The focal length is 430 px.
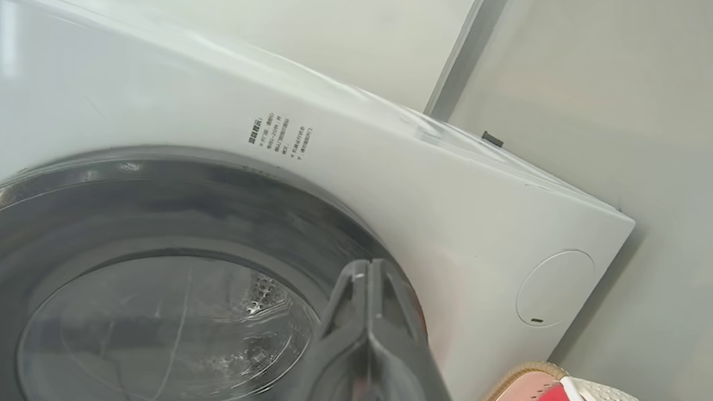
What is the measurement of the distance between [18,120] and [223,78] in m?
0.154

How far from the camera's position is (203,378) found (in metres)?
0.492

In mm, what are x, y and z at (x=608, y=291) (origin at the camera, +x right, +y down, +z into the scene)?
(336, 120, 533)

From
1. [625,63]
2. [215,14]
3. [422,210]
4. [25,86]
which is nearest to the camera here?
[25,86]

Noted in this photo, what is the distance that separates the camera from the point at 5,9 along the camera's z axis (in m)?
0.318

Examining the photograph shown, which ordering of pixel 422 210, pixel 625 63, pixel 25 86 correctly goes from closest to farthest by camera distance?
pixel 25 86
pixel 422 210
pixel 625 63

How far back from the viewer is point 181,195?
0.361m

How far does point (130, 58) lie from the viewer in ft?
1.131

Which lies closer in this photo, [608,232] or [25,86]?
[25,86]

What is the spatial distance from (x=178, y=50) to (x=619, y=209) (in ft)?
1.815

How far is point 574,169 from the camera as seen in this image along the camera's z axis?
665 millimetres

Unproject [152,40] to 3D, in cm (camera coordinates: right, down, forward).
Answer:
(-15.3, -11.9, 34.6)

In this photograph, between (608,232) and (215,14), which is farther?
(215,14)

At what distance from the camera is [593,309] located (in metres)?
0.544

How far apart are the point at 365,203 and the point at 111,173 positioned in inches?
8.32

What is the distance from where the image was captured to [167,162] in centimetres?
34.9

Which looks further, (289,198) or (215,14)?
(215,14)

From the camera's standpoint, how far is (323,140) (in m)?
0.394

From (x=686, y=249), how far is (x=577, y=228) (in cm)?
12.2

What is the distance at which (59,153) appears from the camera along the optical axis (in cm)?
35.1

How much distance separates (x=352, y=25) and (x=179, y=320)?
2.324ft

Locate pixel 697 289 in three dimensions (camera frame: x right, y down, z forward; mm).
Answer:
(372, 94, 424)

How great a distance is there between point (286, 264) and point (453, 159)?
194mm
